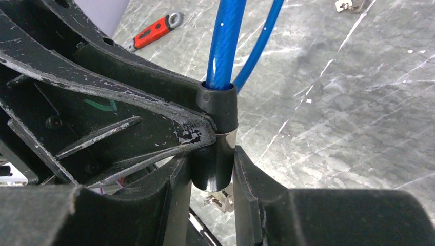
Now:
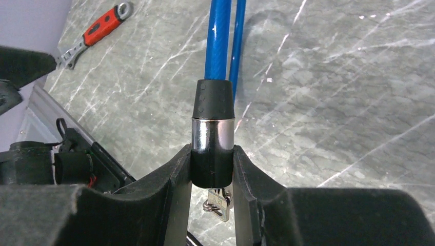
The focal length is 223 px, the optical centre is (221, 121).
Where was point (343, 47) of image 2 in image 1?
[388, 78]
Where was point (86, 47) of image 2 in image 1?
[135, 49]
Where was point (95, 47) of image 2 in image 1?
[143, 50]
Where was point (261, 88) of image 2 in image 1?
[300, 107]
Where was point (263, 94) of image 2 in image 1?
[302, 113]
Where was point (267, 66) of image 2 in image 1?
[308, 87]
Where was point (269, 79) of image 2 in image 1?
[309, 100]
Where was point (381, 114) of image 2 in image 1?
[421, 148]
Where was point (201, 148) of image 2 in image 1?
moved
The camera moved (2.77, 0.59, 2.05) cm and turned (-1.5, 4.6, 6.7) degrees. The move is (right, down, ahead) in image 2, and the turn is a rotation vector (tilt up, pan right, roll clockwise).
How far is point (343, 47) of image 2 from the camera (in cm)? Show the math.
Match in image 1: (388, 78)
Lens distortion: small
Without the rotation = (388, 78) rotated by (1.5, -4.6, -6.7) degrees = (356, 57)
Disparity in x = 356 - 343 = 13 px
Pixels from centre = 356 - 221 = 135 px
Depth = (focal length × move right - pixels from centre × move ahead) / disparity = (223 × 2.77 - 135 × 2.05) / 13 = (617.71 - 276.75) / 13 = 340.96 / 13 = 26.2 cm
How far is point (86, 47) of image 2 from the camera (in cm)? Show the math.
Match in image 1: (135, 49)
Lens distortion: small
Without the rotation = (135, 49) rotated by (1.5, -4.6, -6.7) degrees = (104, 52)
Disparity in x = 104 - 86 = 18 px
Pixels from centre = 104 - 221 = -117 px
Depth = (focal length × move right - pixels from centre × move ahead) / disparity = (223 × 2.77 - (-117) × 2.05) / 18 = (617.71 - (-239.85)) / 18 = 857.56 / 18 = 47.6 cm
